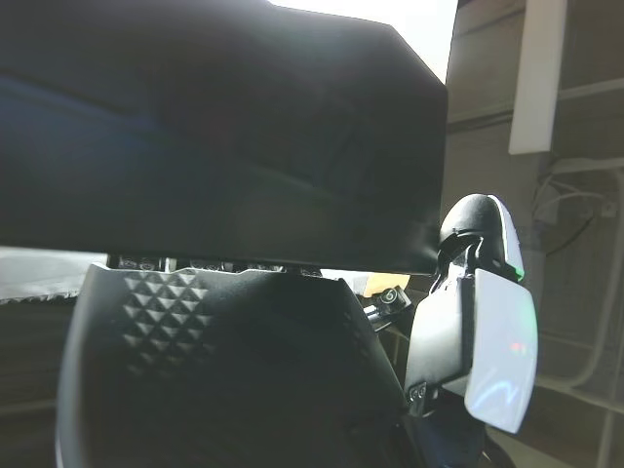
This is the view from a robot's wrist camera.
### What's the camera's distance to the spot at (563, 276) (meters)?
2.07 m

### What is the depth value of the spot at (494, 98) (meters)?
2.19 m

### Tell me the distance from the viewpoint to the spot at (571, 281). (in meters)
2.04 m

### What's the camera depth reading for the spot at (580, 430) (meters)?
2.03 m

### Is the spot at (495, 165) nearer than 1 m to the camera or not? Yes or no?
no

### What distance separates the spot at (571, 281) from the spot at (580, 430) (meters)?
0.97 m

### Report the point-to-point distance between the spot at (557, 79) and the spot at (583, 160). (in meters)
0.49 m

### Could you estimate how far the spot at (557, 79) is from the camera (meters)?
1.76 m

